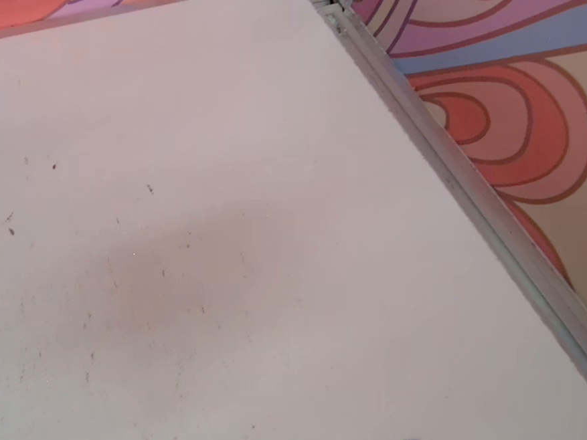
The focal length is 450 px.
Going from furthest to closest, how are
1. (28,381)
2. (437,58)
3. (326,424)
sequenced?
(437,58) > (326,424) > (28,381)

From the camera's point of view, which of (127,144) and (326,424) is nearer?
(326,424)

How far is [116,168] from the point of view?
1.024ft

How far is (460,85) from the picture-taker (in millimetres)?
429

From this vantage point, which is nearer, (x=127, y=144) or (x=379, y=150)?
(x=127, y=144)

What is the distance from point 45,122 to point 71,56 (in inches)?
2.93

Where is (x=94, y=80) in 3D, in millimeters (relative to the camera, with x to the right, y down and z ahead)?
(-168, -111, 350)

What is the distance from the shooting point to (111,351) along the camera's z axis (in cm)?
24.9

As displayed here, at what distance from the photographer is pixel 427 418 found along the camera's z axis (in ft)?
0.929

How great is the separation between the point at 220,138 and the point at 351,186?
104mm

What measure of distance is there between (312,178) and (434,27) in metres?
0.189

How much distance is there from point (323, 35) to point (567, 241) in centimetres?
24.5

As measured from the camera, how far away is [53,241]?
0.892ft

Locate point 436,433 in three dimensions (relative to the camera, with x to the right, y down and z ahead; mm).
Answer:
(74, 110, 280)

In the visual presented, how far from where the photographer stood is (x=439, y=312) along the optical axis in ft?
1.050

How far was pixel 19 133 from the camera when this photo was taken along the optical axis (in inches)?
12.03

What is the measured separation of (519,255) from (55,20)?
43.3 cm

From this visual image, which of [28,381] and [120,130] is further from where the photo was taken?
[120,130]

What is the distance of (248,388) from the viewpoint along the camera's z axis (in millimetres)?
262

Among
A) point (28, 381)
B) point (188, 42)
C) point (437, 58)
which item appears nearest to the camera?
point (28, 381)

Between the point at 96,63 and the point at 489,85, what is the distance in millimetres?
322

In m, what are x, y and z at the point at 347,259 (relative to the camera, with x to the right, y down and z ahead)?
(0.031, 0.024, 0.322)

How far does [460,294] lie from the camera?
0.331m
